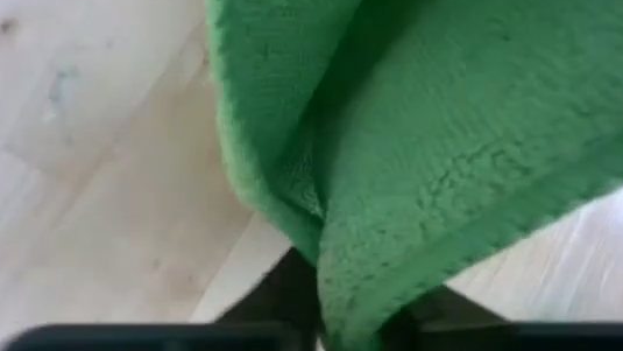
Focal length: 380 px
how about point column 133, row 159, is it farther than 270 mm from the camera
Reply YES or NO.
NO.
Is point column 107, row 336 in excess of 20 mm from the lens? Reply YES or NO.
YES.
Depth of point column 579, row 272 minus depth of point column 144, row 247, in mm?
103 mm.
Distance to point column 309, row 206 exceeds distance to point column 439, row 89 by how much, in mm?
33 mm.
What's the camera's distance to point column 11, row 232, in mm?
96 mm.
distance point column 309, row 206 and point column 11, row 232
Give it in mm.
79 mm.
